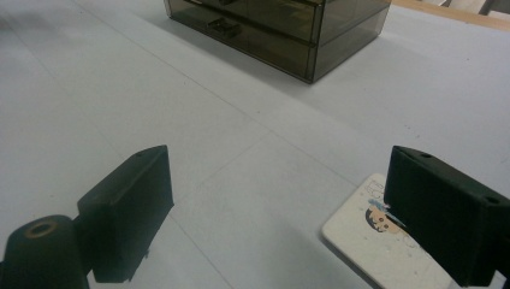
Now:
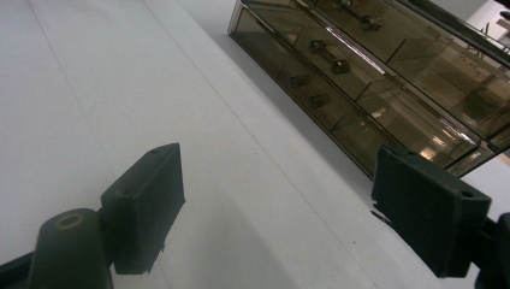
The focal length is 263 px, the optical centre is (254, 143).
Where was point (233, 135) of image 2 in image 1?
[170, 78]
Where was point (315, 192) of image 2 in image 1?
[232, 92]
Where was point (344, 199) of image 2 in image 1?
[258, 91]
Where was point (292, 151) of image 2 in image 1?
[217, 74]
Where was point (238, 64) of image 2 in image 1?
[177, 34]
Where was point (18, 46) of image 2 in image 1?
[29, 75]
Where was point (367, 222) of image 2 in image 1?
[277, 99]
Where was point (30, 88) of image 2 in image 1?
[38, 93]
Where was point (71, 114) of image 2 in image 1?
[62, 99]
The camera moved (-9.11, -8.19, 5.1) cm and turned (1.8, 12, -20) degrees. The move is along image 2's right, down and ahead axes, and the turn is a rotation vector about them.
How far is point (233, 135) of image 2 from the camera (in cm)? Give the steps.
Match in image 1: (170, 78)
Lens distortion: small
With the camera's turn undone = (170, 78) rotated by (-1.8, -12, 20) degrees = (136, 45)
Shift in x = 136 - 233 = -97 px
Pixels from centre = 136 - 254 = -118 px
Depth = (focal length * move right - pixels from centre * move ahead) / shift = (263 * (-9.11) - (-118) * 5.1) / (-97) = (-2395.93 - (-601.8)) / (-97) = -1794.13 / (-97) = 18.5 cm
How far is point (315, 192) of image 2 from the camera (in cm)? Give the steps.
Match in image 1: (232, 92)
Lens distortion: small
With the camera's turn undone = (232, 92) rotated by (-1.8, -12, 20) degrees = (194, 85)
Shift in x = 194 - 315 = -121 px
Pixels from centre = 194 - 254 = -60 px
Depth = (focal length * move right - pixels from centre * move ahead) / shift = (263 * (-9.11) - (-60) * 5.1) / (-121) = (-2395.93 - (-306)) / (-121) = -2089.93 / (-121) = 17.3 cm
